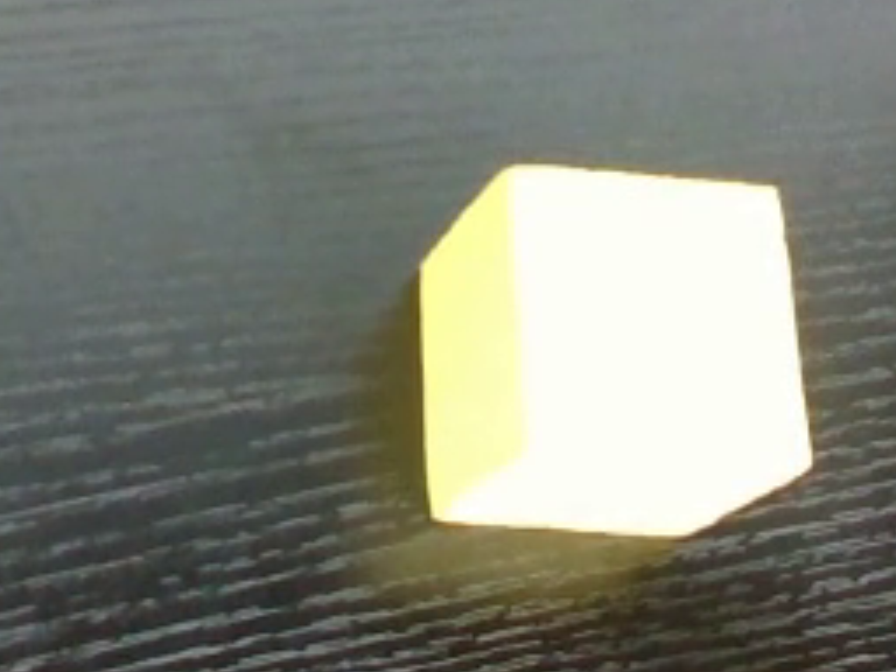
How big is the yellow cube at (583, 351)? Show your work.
Actual size ≈ 5.0 cm
Edge pixels: (421, 351), (796, 351)
Size in pixels = 796 - 421 = 375 px
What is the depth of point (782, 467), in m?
0.257
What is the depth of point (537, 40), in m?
0.313
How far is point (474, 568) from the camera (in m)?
0.278
